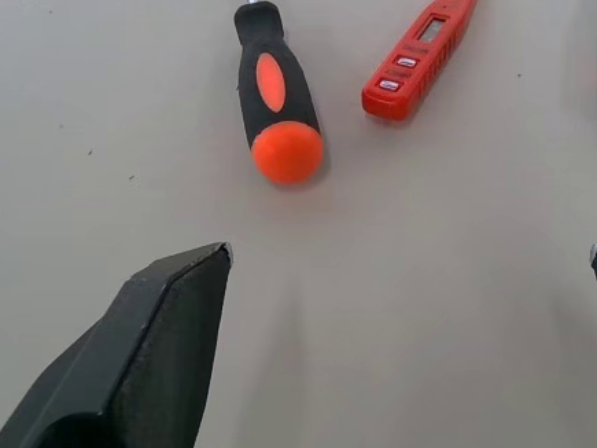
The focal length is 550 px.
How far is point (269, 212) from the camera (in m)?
0.17
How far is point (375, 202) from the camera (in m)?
0.17
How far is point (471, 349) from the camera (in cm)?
13.7
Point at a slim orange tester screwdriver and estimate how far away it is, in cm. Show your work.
Location: (395, 90)
Opposite edges: (417, 19), (455, 49)
Span in the image = sqrt((455 - 417)^2 + (49 - 19)^2) = 48 px
Physical span ≈ 1.7 cm
Depth = focal length * physical span / span in the image = 550 * 1.7 / 48 = 19.5 cm
